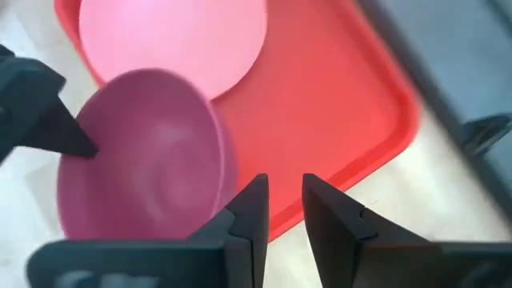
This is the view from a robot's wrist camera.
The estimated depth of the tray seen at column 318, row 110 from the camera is 35.6 cm.
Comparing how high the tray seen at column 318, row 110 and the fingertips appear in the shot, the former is higher.
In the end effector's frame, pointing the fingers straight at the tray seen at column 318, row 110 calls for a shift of 7.6 cm right and 2.8 cm down.
